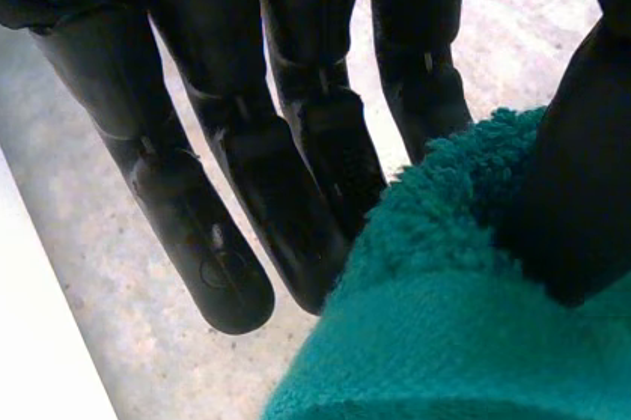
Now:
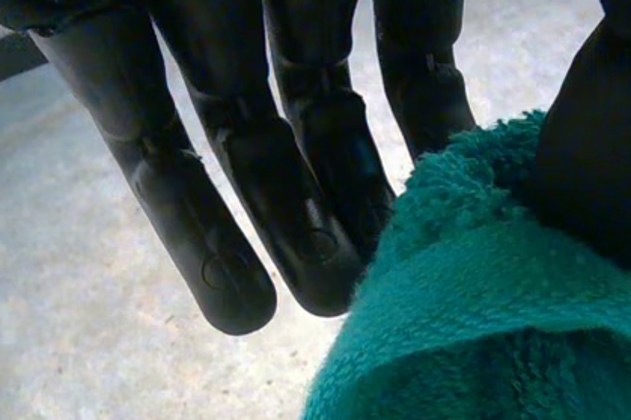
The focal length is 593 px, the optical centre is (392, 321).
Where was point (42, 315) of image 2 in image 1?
[94, 182]
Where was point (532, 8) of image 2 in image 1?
out of view
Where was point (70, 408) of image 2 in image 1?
[137, 266]
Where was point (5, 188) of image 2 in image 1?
[35, 69]
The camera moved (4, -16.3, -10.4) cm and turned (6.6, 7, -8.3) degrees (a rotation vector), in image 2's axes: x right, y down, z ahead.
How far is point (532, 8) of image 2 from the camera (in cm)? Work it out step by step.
Same point in image 1: out of view, so can't triangulate
Estimated depth ~ 116.5 cm
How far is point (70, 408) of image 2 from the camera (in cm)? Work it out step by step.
Same point in image 1: (137, 266)
Lens distortion: small
Corrected for the turn = (137, 266) rotated by (-6.6, -7, 8.3) degrees = (55, 289)
Shift in y = 289 - 408 = -119 px
Pixels from centre = 289 - 321 = -32 px
Depth = (focal length * move down - pixels from centre * move ahead) / shift = (593 * (-16.3) - (-32) * (-10.4)) / (-119) = (-9665.9 - 332.8) / (-119) = -9998.7 / (-119) = 84.0 cm
